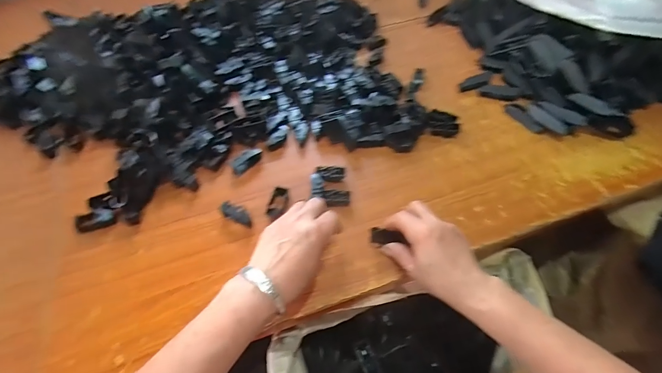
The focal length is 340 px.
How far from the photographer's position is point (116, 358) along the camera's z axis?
375 mm

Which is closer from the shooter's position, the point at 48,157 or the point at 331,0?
the point at 48,157

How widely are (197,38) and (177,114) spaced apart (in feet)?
0.597

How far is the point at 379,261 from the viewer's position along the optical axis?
0.436 meters

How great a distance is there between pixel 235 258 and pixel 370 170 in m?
0.230

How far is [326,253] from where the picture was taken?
449 millimetres

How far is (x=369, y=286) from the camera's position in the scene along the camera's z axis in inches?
16.54

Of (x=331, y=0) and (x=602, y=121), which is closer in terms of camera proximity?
(x=602, y=121)

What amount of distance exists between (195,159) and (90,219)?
0.518 ft

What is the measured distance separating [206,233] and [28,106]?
387mm

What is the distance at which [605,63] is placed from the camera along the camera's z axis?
0.526m

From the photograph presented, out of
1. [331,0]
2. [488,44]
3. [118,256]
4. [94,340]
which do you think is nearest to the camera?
[94,340]

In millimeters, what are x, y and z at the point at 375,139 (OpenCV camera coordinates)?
(70, -74, 529)

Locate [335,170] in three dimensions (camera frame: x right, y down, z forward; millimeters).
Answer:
(6, -24, 496)

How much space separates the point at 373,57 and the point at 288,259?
18.05 inches

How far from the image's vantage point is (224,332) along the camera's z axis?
0.983 ft

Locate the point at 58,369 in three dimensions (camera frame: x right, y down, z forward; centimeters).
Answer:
(-30.1, 20.2, 37.2)

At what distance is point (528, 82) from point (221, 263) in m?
0.582

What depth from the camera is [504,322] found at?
1.063ft

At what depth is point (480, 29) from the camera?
2.120ft

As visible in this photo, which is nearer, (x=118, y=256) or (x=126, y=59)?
(x=118, y=256)

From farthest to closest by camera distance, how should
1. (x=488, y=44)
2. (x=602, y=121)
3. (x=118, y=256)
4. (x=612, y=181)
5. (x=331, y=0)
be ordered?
(x=331, y=0) → (x=488, y=44) → (x=602, y=121) → (x=612, y=181) → (x=118, y=256)

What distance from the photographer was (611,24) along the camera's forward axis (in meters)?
0.501
